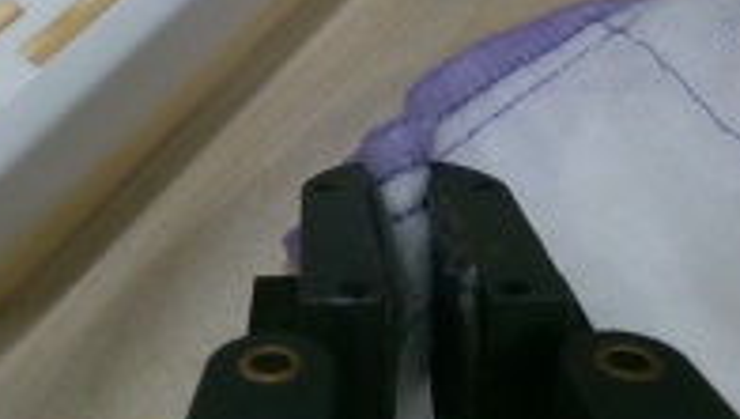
<question>Can you tell how far pixel [394, 175] is from the camera? I need it in centimeters.</question>
<answer>10.5 cm</answer>
<question>Checking: how far is the rack @ [1, 5] from my camera right now? I need it in centimeters.</question>
<answer>11.9 cm</answer>
<question>Find the depth of pixel [666, 326]. I need it in centimeters.</question>
<answer>10.0 cm</answer>
<question>How far do you reckon the rack @ [1, 5] is from pixel [394, 175]? I need it in centimeters.</question>
<answer>6.6 cm</answer>
<question>Could you estimate how far pixel [266, 16] is from the camera? I need it in centimeters.</question>
<answer>13.1 cm</answer>
<question>Estimate the real-world distance between pixel [77, 239] and pixel [156, 122]. I need it in centimeters.</question>
<answer>2.1 cm</answer>
<question>Depth of pixel [156, 122] from the viewer? I need it in centimeters.</question>
<answer>12.0 cm</answer>
<question>camera to pixel [666, 217] distance pls
I need it in centimeters.</question>
<answer>10.8 cm</answer>
